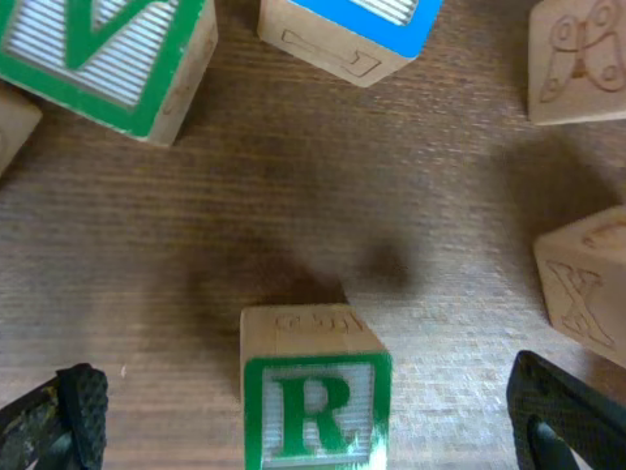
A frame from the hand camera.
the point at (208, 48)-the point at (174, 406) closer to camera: point at (208, 48)
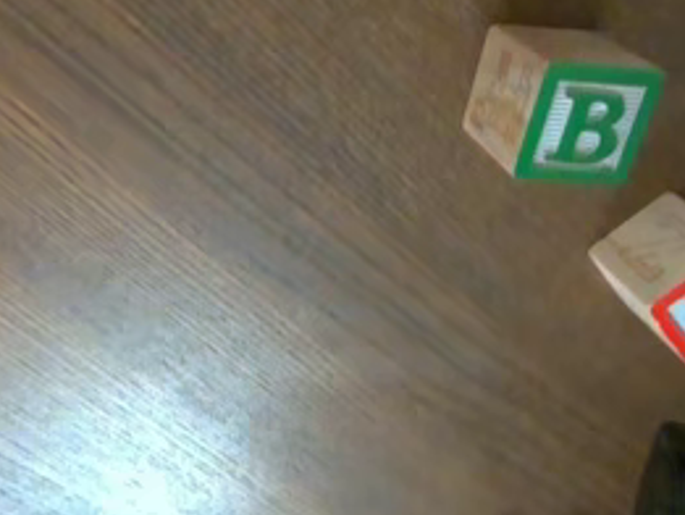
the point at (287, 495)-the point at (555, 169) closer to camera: point at (555, 169)
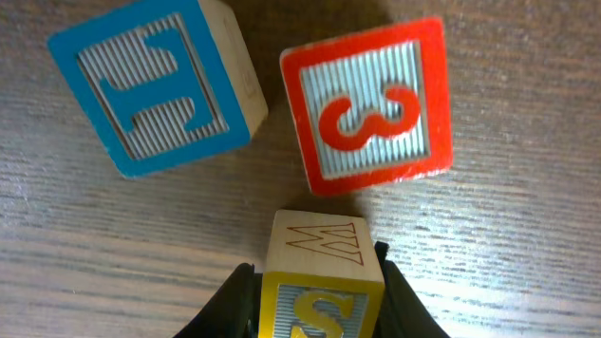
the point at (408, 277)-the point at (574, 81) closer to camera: point at (574, 81)
